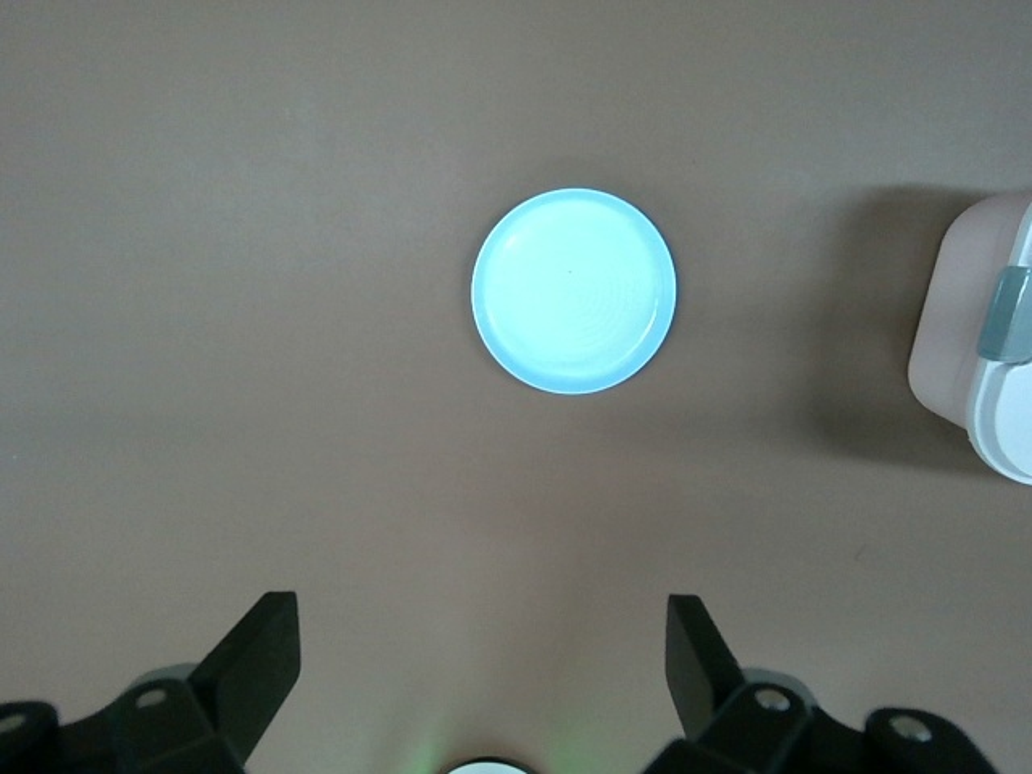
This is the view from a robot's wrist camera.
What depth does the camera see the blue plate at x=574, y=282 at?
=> 58.0 cm
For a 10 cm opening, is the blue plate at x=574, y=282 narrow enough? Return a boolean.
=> False
